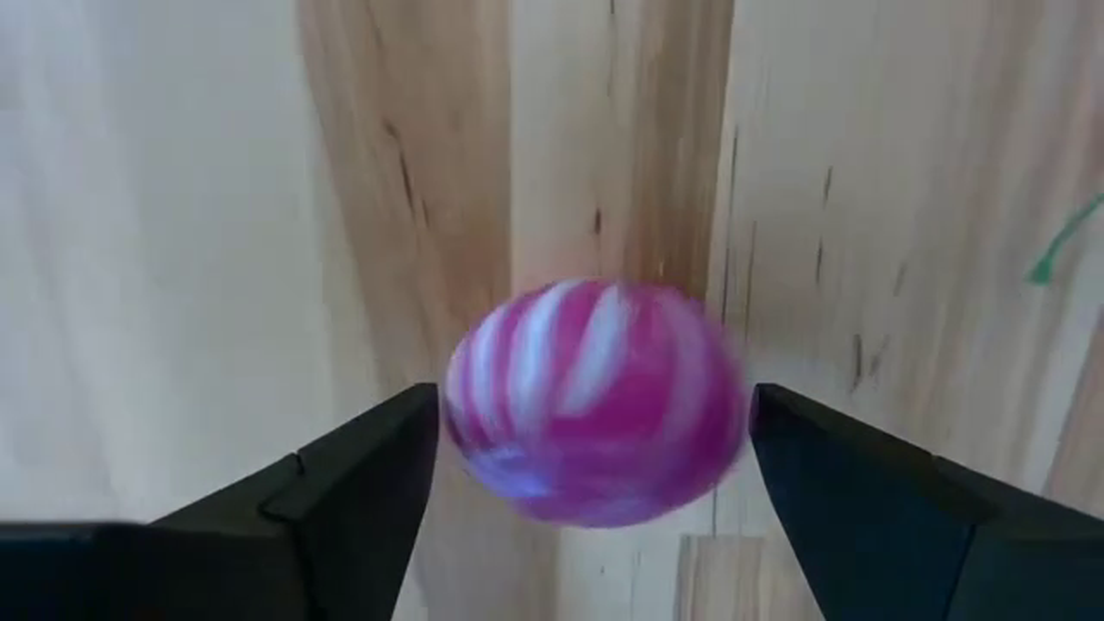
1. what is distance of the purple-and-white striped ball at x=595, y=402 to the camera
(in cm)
8.7 centimeters
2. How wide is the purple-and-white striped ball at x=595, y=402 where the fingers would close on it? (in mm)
49 millimeters
